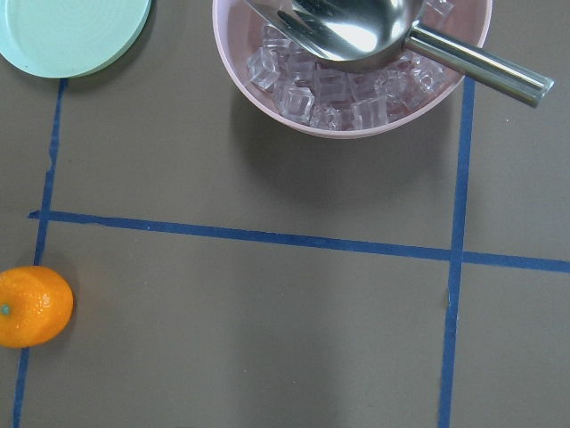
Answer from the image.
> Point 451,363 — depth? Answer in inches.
Roughly 14.3 in from the viewpoint.
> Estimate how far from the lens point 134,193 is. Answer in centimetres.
It's 41.0 cm away.
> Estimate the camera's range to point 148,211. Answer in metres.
Roughly 0.407 m from the viewpoint.
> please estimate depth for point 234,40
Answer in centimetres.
33.6 cm from the camera.
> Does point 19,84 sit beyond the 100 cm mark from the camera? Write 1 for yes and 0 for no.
0
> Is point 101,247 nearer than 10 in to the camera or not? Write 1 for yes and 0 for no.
0
